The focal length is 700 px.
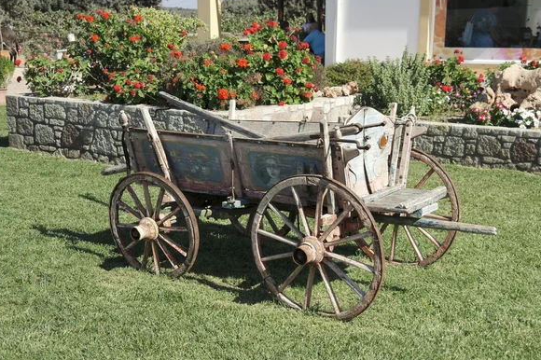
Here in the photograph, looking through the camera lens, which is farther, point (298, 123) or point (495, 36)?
point (495, 36)

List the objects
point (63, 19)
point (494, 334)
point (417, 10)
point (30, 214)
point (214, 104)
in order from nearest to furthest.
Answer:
point (494, 334)
point (30, 214)
point (214, 104)
point (417, 10)
point (63, 19)

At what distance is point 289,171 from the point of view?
14.5ft

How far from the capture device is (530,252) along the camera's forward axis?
17.7 ft

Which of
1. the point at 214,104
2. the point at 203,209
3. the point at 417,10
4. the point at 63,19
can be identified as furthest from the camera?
the point at 63,19

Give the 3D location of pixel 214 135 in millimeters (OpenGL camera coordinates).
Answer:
(-371, 291, -4616)

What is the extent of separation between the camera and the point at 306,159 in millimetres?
4297

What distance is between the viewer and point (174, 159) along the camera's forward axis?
16.3ft

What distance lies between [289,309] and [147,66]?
5.74m

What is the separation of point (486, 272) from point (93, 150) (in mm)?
5883

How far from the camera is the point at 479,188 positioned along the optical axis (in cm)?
742

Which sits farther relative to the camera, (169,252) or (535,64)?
(535,64)

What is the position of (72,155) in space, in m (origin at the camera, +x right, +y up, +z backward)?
(-2.70, 0.34, -9.54)

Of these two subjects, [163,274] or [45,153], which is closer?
[163,274]

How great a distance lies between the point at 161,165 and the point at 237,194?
60 cm

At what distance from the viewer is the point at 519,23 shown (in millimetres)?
12452

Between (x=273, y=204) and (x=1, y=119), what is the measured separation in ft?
31.6

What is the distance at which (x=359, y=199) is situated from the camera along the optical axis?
3974 mm

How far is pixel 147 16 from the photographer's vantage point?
12083mm

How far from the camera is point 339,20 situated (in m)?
12.7

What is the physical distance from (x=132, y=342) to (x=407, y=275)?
6.66 ft

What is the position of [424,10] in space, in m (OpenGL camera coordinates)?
(2.67, 2.93, -12.14)

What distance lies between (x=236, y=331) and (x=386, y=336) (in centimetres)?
87
